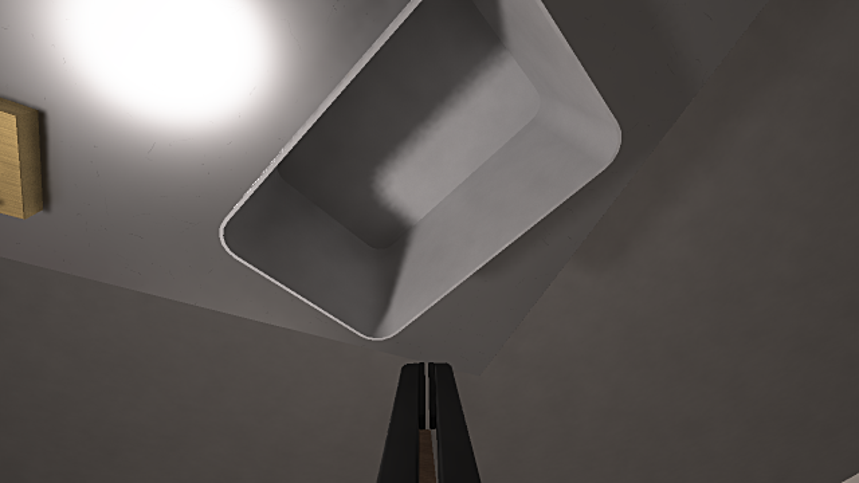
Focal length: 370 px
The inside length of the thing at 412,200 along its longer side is 19.9 cm.
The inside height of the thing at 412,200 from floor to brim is 11.6 cm.
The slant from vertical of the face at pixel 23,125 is 2°.
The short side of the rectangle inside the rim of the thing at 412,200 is 12.5 cm.
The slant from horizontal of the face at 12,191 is 0°.
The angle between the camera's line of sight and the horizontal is 58°.
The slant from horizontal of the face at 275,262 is 90°.
